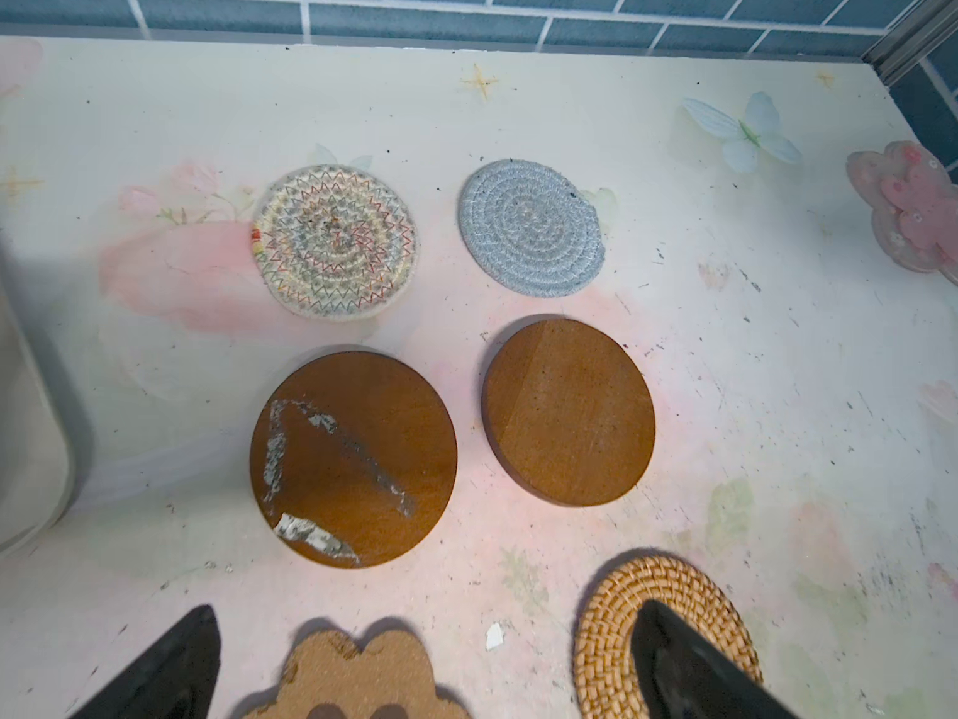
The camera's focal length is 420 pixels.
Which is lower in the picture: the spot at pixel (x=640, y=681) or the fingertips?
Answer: The spot at pixel (x=640, y=681)
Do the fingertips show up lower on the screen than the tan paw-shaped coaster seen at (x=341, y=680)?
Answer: No
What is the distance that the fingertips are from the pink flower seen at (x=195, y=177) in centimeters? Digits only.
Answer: 28.1
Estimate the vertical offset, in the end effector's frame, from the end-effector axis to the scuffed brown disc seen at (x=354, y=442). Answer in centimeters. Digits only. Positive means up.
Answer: -4.6
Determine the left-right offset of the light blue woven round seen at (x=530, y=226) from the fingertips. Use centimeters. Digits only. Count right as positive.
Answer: +7.9
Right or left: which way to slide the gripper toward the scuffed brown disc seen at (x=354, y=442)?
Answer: left
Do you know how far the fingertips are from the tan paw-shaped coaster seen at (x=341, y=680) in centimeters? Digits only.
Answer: 14.0
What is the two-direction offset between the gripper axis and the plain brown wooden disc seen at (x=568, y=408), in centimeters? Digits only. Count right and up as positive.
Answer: [+8.9, -4.6]
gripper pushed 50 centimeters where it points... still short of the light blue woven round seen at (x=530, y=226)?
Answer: No
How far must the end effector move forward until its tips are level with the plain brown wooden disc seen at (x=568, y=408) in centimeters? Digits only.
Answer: 15.8
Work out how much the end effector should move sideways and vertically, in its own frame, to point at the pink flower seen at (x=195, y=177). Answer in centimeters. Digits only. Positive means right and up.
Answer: [-14.3, +7.1]
